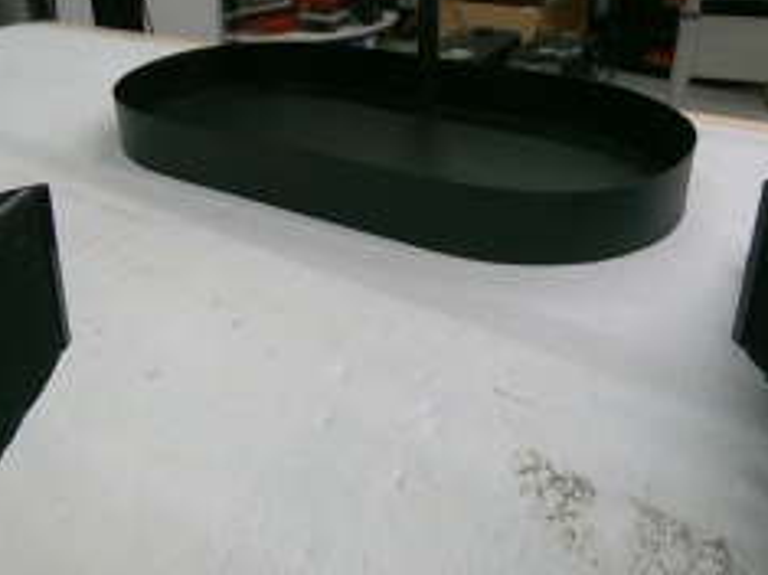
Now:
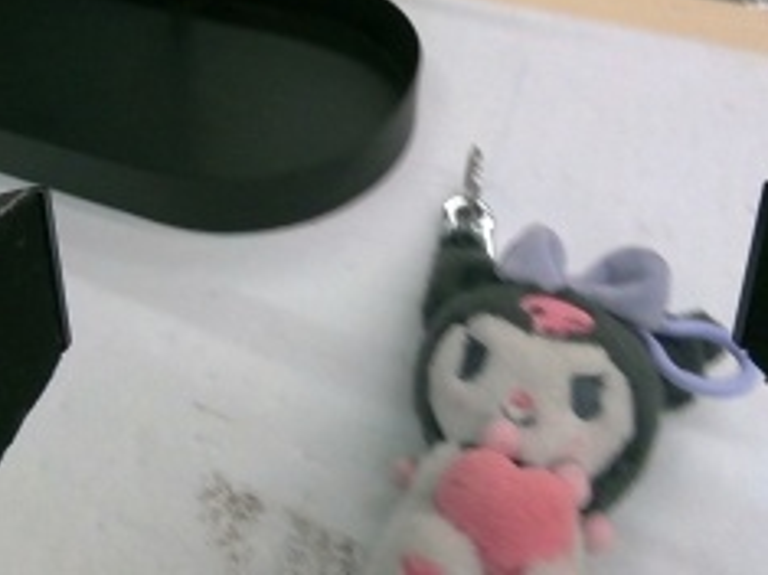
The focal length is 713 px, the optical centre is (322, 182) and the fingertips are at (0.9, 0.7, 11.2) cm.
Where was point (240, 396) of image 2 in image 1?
[545, 389]
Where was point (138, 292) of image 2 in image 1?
[413, 296]
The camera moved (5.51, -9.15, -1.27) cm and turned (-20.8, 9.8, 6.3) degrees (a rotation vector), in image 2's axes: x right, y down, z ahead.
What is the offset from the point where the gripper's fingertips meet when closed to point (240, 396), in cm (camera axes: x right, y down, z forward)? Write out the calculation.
Same point in image 1: (545, 389)
Lens distortion: small
Without the rotation = (545, 389) rotated by (20.8, -9.8, -6.3) degrees = (417, 104)
Disparity in y = 104 - 396 = -292 px
Pixels from centre = 104 - 182 = -78 px
Depth = (focal length * move down - pixels from centre * move ahead) / disparity = (713 * (-9.15) - (-78) * (-1.27)) / (-292) = (-6523.95 - 99.06) / (-292) = -6623.01 / (-292) = 22.7 cm
Right of the camera = (x - centre x) * depth / focal length = (240 - 322) * 22.7 / 713 = -2.6 cm
Down from the camera = (y - centre y) * depth / focal length = (396 - 182) * 22.7 / 713 = 6.8 cm
Offset = (right, down, depth) - fingertips = (-2.6, 6.8, 22.7) - (0.9, 0.7, 11.2) = (-3.5, 6.1, 11.5) cm
If I closed now, would that point be between the fingertips? no
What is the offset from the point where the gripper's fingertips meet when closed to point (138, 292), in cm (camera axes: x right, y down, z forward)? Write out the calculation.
Same point in image 1: (413, 296)
Lens distortion: small
Without the rotation = (413, 296) rotated by (20.8, -9.8, -6.3) degrees = (287, 30)
Disparity in y = 30 - 292 = -262 px
Pixels from centre = 30 - 182 = -152 px
Depth = (focal length * move down - pixels from centre * move ahead) / disparity = (713 * (-9.15) - (-152) * (-1.27)) / (-262) = (-6523.95 - 193.04) / (-262) = -6716.99 / (-262) = 25.6 cm
Right of the camera = (x - centre x) * depth / focal length = (138 - 322) * 25.6 / 713 = -6.6 cm
Down from the camera = (y - centre y) * depth / focal length = (292 - 182) * 25.6 / 713 = 3.9 cm
Offset = (right, down, depth) - fingertips = (-6.6, 3.9, 25.6) - (0.9, 0.7, 11.2) = (-7.5, 3.2, 14.4) cm
If I closed now, would that point be between the fingertips? no
